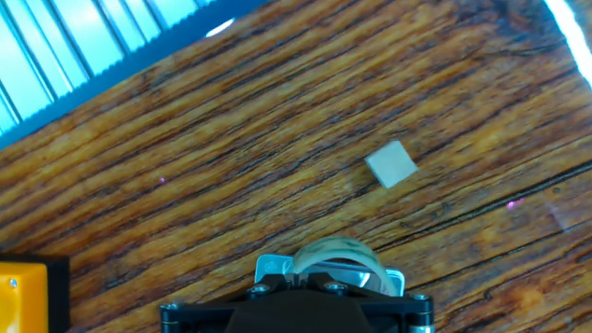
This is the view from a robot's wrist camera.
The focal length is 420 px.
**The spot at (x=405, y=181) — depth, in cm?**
Around 36.5 centimetres.

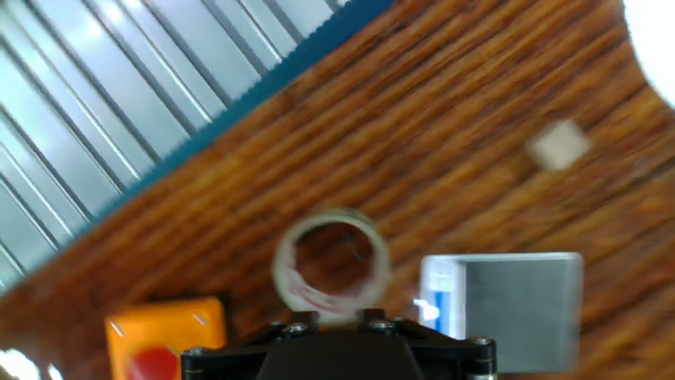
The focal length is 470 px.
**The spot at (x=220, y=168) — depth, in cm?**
Around 41.2 centimetres.

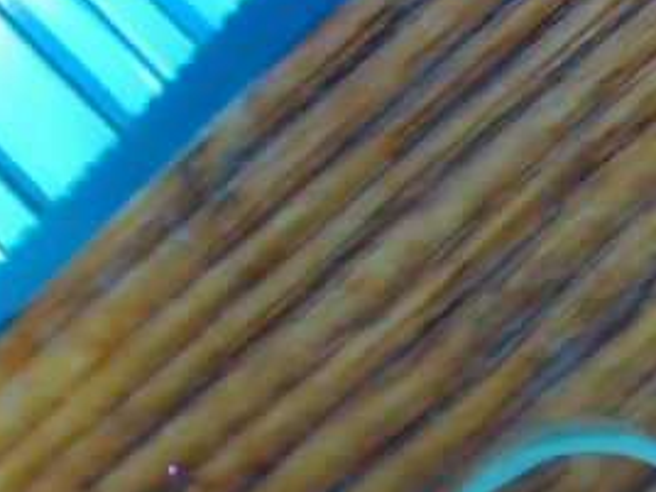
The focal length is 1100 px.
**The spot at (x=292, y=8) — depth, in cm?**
Around 37.3 centimetres.

